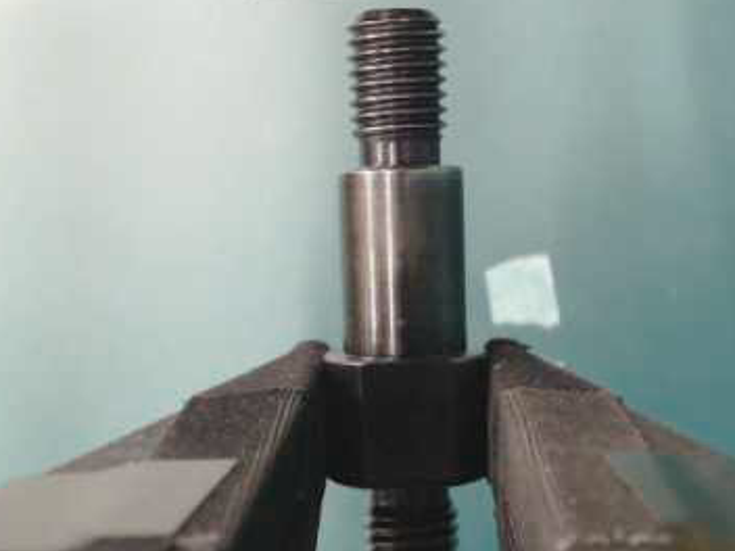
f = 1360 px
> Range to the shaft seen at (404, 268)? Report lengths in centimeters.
15.3
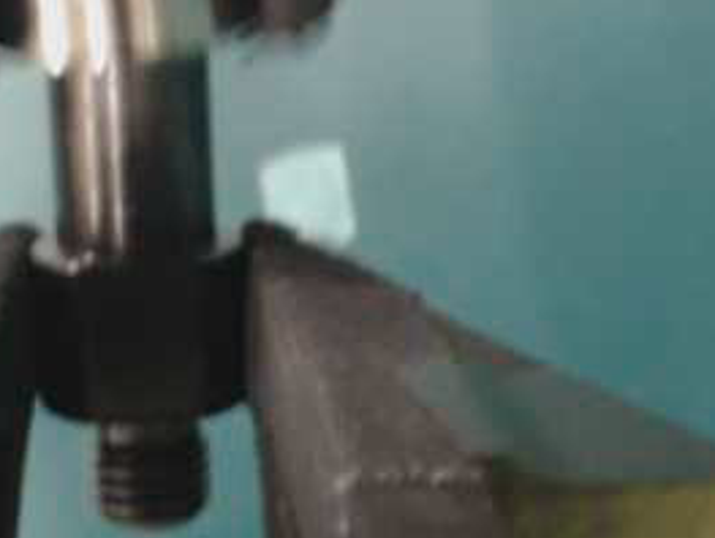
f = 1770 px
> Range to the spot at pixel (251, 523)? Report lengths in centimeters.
22.1
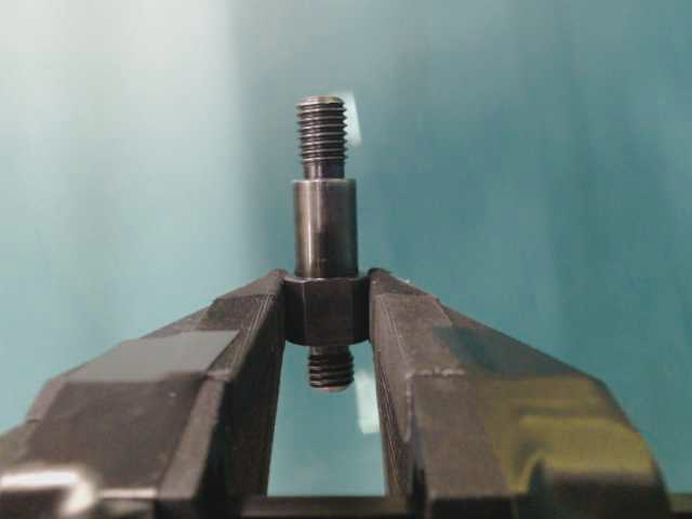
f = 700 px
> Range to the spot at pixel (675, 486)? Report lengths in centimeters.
21.8
